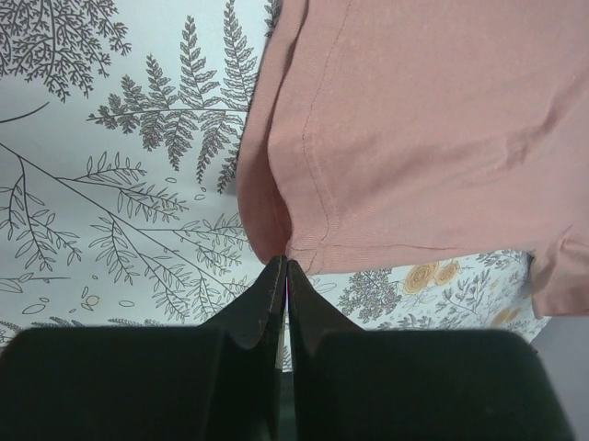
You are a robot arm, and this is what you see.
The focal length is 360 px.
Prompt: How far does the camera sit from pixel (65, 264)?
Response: 15.9 centimeters or so.

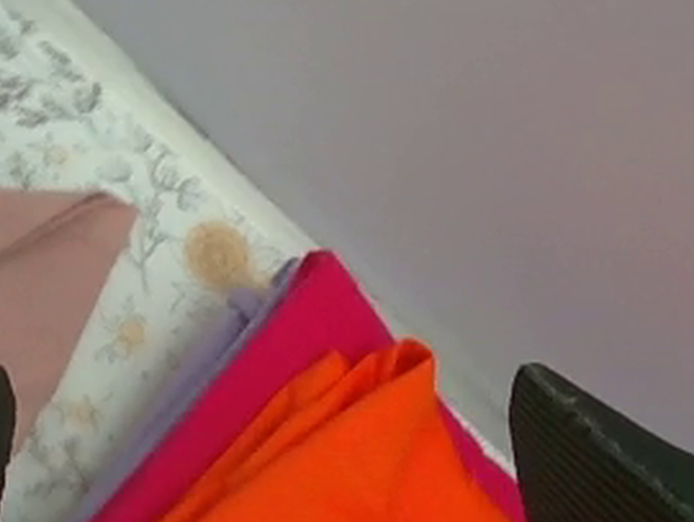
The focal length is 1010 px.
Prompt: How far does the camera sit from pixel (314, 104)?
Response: 51.6 centimeters or so.

